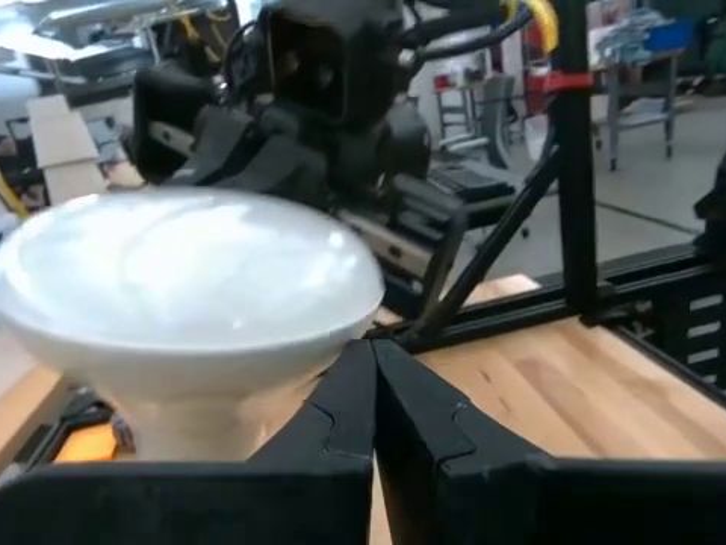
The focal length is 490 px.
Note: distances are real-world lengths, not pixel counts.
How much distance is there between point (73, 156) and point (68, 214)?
230.8 cm

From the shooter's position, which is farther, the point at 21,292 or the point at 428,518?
the point at 21,292

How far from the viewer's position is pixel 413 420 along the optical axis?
70 mm

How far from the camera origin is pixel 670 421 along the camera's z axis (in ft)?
1.584

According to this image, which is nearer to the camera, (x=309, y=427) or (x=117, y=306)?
(x=309, y=427)

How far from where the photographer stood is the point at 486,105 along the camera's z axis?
11.962 ft

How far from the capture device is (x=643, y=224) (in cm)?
313.3

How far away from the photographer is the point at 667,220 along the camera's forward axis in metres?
3.122

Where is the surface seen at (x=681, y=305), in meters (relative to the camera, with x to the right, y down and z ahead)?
(0.450, 0.046, 0.717)

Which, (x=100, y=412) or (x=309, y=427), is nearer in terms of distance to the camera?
(x=309, y=427)

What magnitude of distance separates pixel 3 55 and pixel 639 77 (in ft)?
19.500

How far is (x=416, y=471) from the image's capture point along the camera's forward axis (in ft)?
0.230

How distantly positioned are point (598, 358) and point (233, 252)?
22.65 inches

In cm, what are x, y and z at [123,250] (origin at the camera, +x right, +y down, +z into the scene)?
(-6.3, -0.6, 12.4)

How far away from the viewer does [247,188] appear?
19.4 cm

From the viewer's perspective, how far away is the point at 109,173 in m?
2.212

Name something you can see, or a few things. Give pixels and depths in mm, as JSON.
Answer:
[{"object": "flared globe", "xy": [182, 288], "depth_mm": 119}]

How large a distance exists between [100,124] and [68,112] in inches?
6.94
